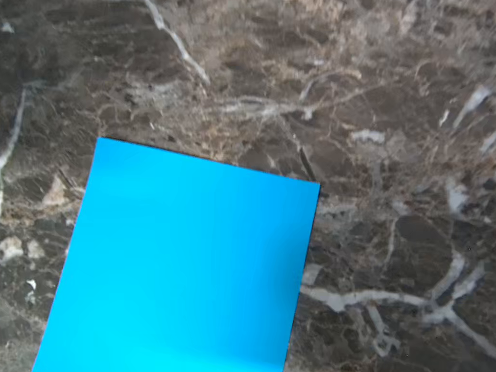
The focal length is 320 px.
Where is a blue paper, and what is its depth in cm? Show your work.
Location: (173, 308)
Opposite edges: (62, 273), (291, 323)
Size in the image = √((291 − 62)² + (323 − 273)²) = 234 px
True size ≈ 12.0 cm
Distance = focal length × true size ÷ size in the image = 320 × 12.0 ÷ 234 = 16.4 cm
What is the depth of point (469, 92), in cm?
15.5
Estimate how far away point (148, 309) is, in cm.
15.9
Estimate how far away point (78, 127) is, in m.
0.177
